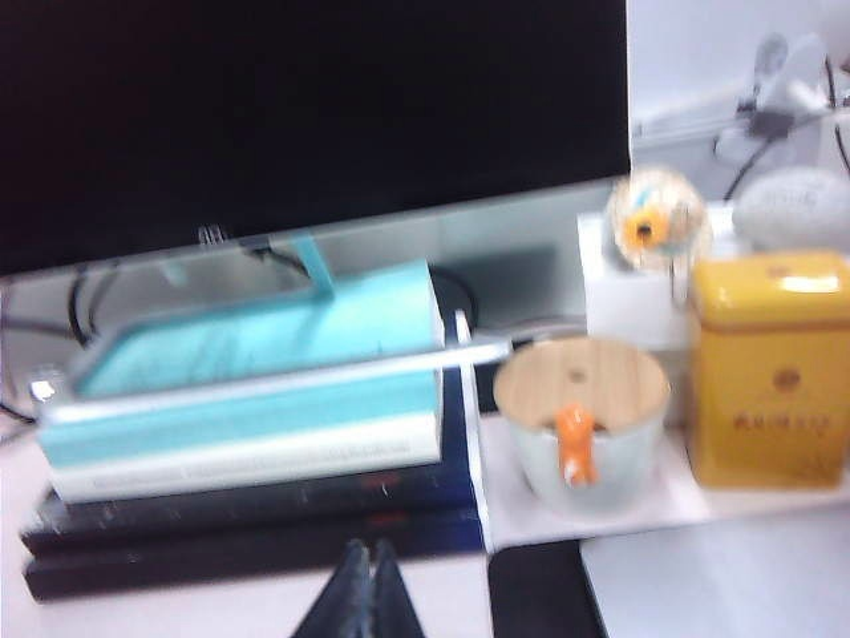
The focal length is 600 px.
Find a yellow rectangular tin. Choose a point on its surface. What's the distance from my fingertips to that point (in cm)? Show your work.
Where the fingertips would meet: pixel (376, 552), depth ≈ 9.6 cm
Yellow rectangular tin: pixel (773, 368), depth ≈ 33.6 cm
Ahead = object depth − fingertip depth = 33.6 − 9.6 = 24.0 cm
Right of the fingertips ≈ 19.8 cm
Down from the fingertips ≈ -0.8 cm
Total distance = √(ahead² + right² + down²) = √(24.0² + 19.8² + (-0.8)²) = 31.1 cm
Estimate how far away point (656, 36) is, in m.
0.540
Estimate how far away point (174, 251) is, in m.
0.394
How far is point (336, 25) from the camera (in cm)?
33.8
